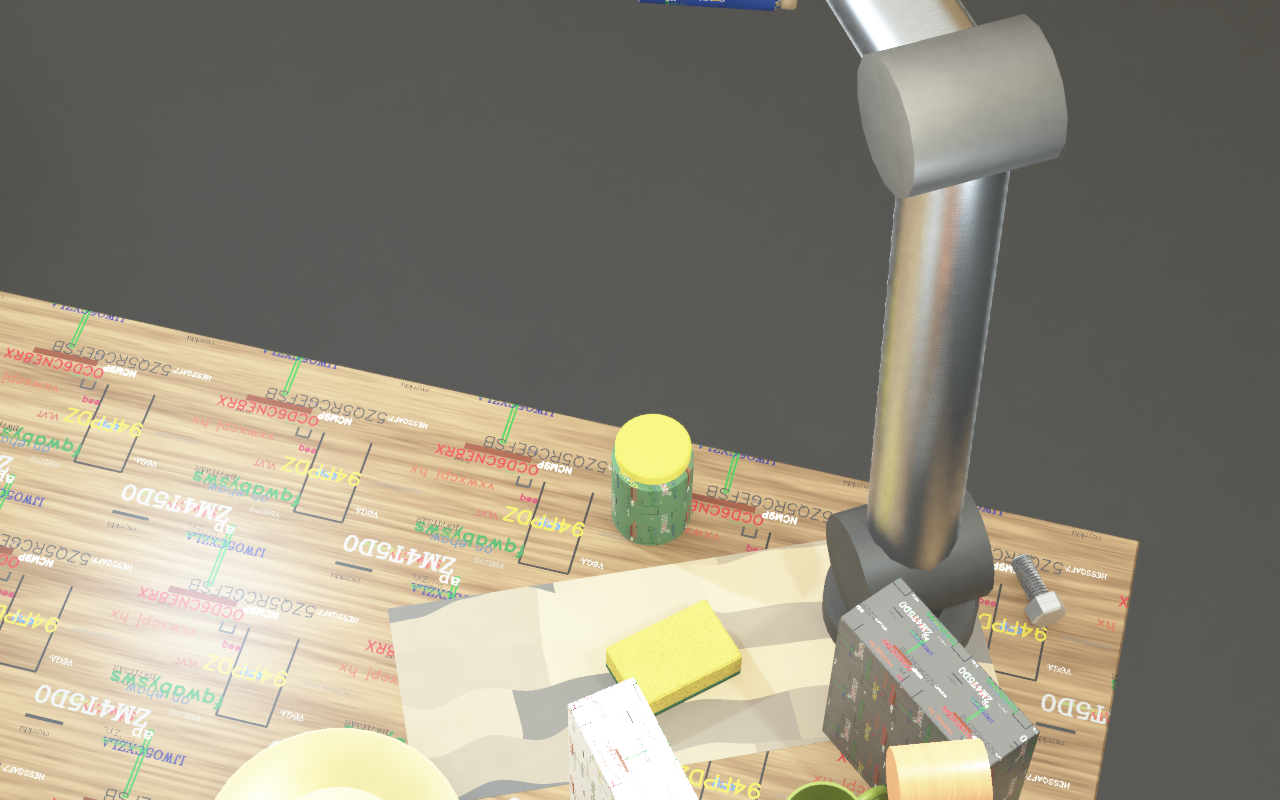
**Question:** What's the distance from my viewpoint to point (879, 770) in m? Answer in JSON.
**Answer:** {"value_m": 2.25}

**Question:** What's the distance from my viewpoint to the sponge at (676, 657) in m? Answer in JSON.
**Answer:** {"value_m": 2.32}

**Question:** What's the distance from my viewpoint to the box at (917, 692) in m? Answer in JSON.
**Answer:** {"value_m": 2.10}

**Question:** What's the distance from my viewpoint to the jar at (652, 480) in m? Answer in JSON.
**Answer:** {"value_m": 2.33}

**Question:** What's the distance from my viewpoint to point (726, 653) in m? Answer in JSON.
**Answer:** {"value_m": 2.32}

